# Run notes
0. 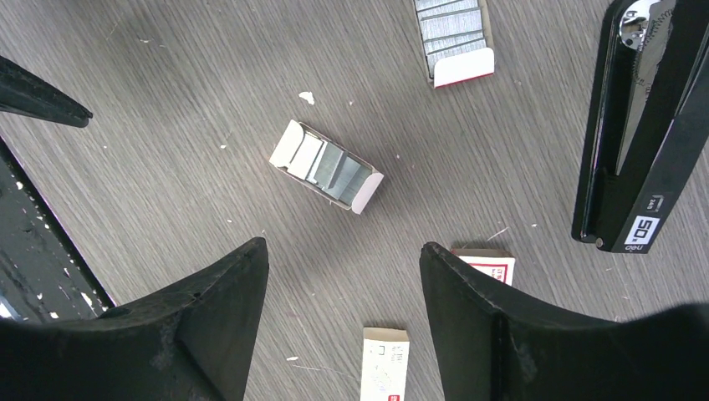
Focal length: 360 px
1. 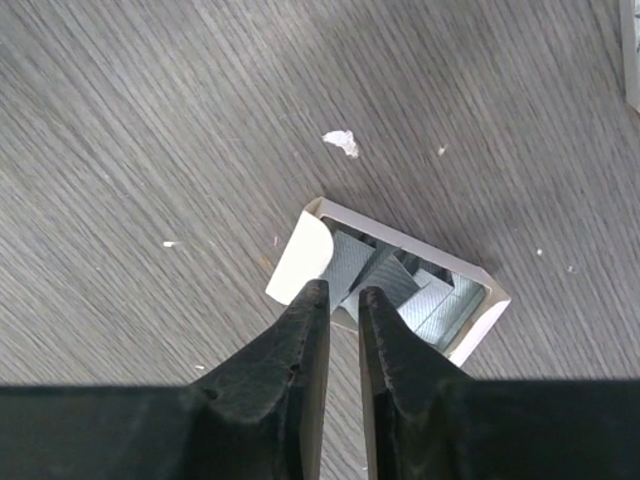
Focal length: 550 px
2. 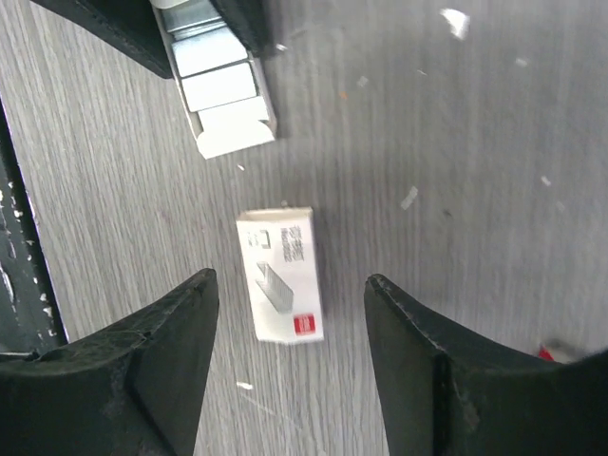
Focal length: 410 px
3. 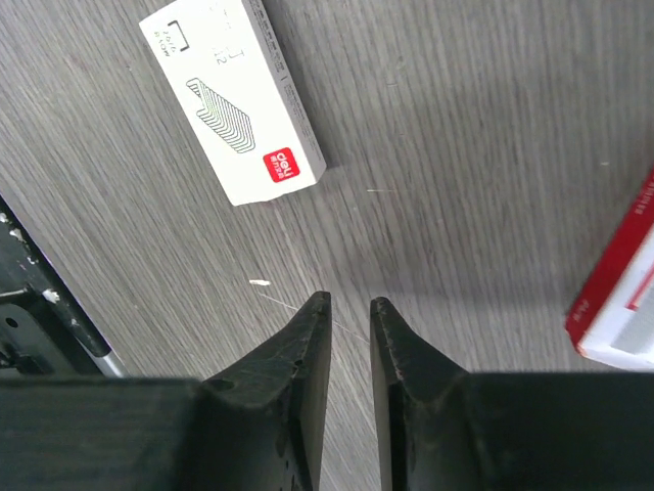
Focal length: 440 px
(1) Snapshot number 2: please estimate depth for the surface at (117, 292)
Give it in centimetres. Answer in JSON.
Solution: {"value_cm": 20.1}
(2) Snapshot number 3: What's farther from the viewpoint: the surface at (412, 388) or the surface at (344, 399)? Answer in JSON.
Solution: {"value": "surface at (344, 399)"}
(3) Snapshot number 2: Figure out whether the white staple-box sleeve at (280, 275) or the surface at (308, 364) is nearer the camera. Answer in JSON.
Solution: {"value": "white staple-box sleeve at (280, 275)"}
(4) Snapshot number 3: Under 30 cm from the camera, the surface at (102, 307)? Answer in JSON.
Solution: {"value": true}
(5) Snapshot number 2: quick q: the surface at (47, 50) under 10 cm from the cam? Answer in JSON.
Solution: {"value": false}
